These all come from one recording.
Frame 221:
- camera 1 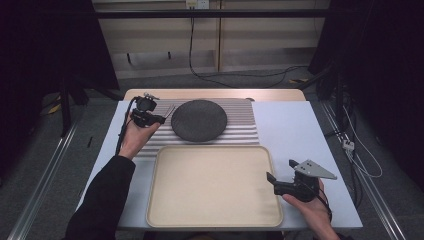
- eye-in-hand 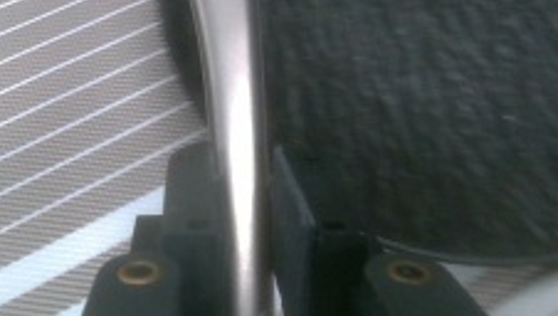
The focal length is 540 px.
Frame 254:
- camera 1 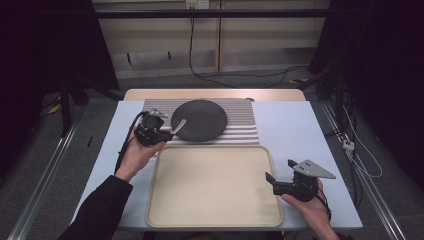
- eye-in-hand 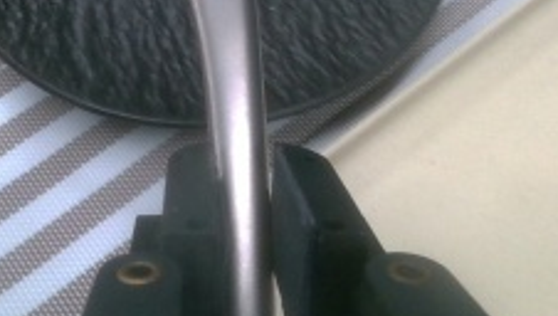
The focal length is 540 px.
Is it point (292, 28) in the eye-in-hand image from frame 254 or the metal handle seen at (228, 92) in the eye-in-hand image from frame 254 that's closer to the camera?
The metal handle seen at (228, 92) in the eye-in-hand image from frame 254

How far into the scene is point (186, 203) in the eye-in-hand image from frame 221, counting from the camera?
3.4 in

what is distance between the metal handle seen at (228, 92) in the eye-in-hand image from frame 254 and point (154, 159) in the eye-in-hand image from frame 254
4.3 in

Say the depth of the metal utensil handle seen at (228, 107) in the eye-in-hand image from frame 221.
3.7 in

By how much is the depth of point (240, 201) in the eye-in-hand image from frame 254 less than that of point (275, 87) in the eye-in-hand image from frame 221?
4.0 in

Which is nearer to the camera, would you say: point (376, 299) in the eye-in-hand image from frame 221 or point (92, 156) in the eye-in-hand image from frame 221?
Point (376, 299) in the eye-in-hand image from frame 221

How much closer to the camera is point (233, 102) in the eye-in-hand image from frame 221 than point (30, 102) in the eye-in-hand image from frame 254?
4.2 in

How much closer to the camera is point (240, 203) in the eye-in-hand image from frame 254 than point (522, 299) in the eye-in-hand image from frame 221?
3.8 in

